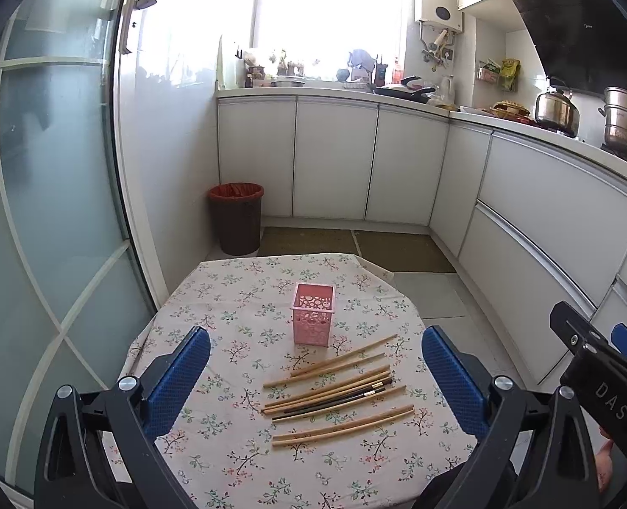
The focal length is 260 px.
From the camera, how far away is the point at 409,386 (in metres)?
0.407

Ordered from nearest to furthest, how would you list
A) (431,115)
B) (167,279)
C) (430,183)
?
(167,279), (431,115), (430,183)

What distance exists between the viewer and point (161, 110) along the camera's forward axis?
0.625 m

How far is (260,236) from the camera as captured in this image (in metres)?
1.381

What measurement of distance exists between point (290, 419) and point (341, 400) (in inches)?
3.60

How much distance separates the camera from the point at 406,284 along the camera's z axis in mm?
1101

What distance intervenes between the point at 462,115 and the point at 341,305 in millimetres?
1068

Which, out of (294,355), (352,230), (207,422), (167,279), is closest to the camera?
(207,422)

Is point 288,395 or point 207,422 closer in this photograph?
point 207,422

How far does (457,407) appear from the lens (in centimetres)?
7.3

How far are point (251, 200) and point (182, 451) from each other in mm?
981

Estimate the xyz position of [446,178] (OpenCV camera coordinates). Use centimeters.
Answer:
(70.5, -40.8, 122.5)

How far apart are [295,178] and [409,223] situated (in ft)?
2.309

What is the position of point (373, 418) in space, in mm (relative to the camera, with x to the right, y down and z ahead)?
(96, 265, 355)

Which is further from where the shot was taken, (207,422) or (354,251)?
(354,251)

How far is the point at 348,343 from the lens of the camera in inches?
19.58

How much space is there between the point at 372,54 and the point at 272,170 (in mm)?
1179

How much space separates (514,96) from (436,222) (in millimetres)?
1051

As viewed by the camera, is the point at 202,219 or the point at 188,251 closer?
the point at 188,251

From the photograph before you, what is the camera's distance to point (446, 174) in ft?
3.996

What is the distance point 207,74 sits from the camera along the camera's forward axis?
888mm

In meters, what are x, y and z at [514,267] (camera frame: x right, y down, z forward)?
(0.709, 0.044, 0.720)

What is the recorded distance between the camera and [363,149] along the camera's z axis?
1221 mm
